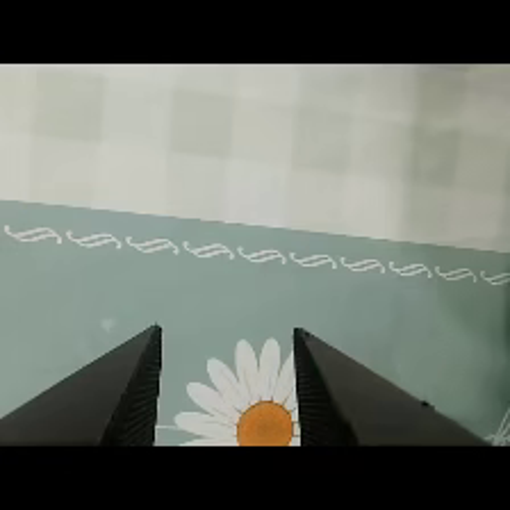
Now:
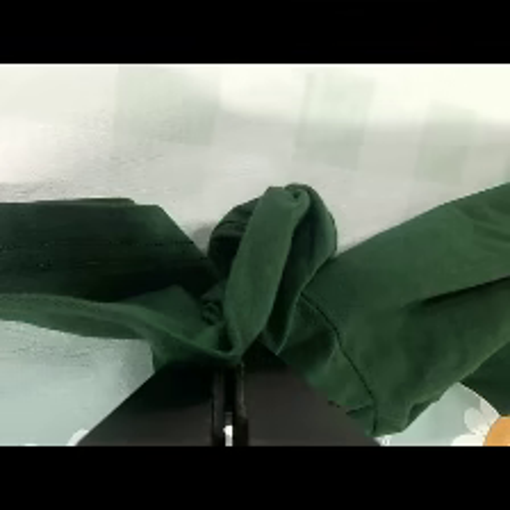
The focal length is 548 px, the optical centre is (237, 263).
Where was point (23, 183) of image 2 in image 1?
[245, 194]
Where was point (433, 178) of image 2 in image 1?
out of view
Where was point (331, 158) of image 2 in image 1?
[432, 180]
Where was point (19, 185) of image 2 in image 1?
[243, 195]
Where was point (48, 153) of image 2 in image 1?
[257, 179]
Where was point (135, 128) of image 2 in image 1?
[302, 165]
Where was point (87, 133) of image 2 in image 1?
[277, 168]
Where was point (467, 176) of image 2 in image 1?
out of view
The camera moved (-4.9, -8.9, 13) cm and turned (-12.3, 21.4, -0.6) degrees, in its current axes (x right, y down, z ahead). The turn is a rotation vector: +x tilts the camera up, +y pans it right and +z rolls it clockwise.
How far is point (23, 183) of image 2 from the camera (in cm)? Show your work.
In image 1: (245, 194)
Lens distortion: small
Corrected for the turn = (245, 194) rotated by (12.3, -21.4, 0.6) degrees = (26, 57)
Parallax in y = 57 − 183 = -126 px
Pixels from centre = 57 − 263 = -206 px
Depth = (focal length × move down − pixels from centre × move ahead) ÷ parallax = (548 × (-8.9) − (-206) × 13) ÷ (-126) = (-4877.2 − (-2678)) ÷ (-126) = -2199.2 ÷ (-126) = 17.5 cm
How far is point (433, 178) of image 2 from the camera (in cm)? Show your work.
In image 1: out of view, so can't triangulate
Depth by eye ≈ 28.1 cm
